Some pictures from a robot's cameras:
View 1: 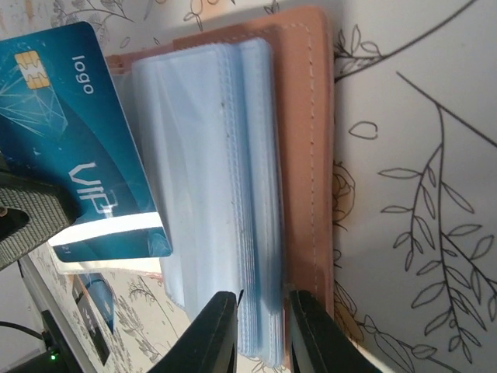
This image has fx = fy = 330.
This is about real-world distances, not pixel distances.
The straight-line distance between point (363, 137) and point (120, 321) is 24 cm.
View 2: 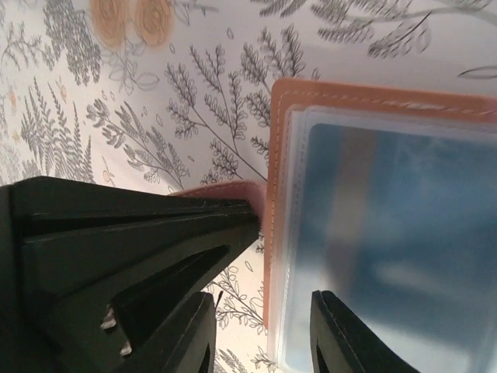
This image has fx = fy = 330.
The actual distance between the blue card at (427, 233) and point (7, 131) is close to 42 cm.
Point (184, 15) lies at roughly 14 cm from the camera.
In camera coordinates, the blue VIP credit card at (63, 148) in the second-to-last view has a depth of 12 cm.
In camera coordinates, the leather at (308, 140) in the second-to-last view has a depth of 8 cm.
